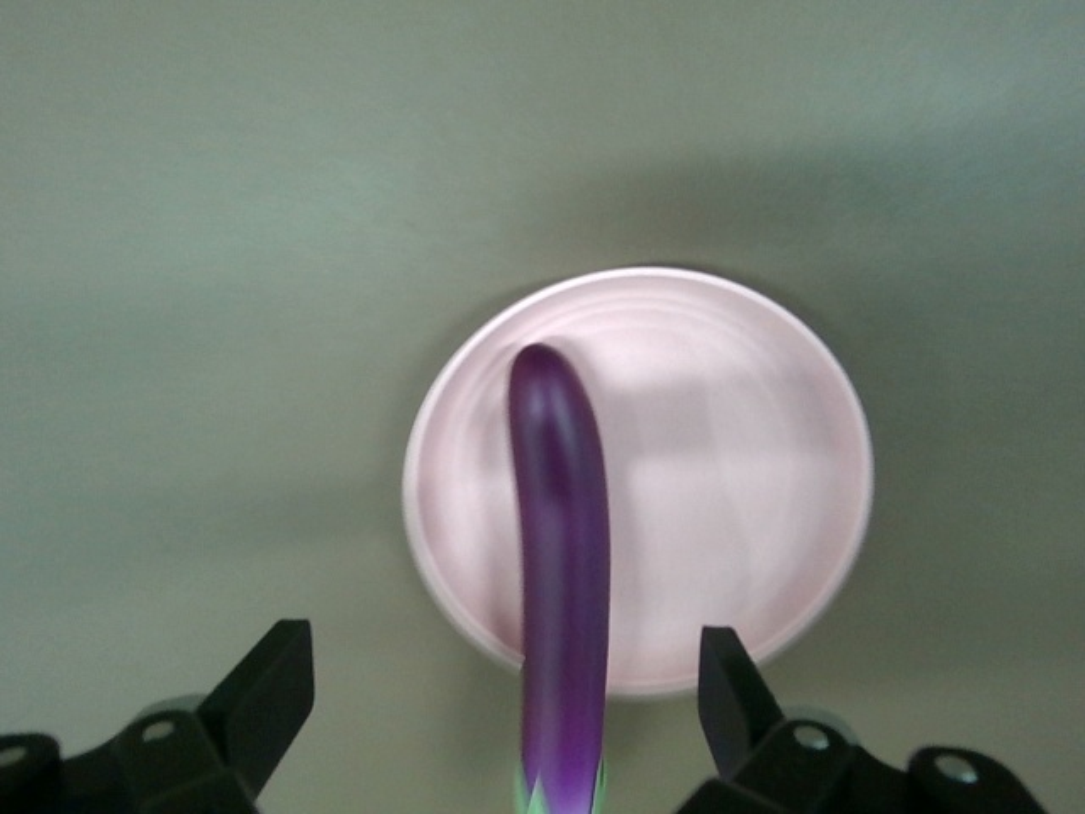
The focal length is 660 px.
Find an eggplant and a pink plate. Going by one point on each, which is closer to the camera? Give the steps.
Eggplant: at (563, 558), depth ≈ 25.4 cm
Pink plate: at (748, 477), depth ≈ 29.7 cm
Comparison: 25.4 < 29.7
Closer: eggplant
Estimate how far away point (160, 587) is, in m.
0.327
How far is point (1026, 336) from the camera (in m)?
0.285
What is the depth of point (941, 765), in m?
0.097
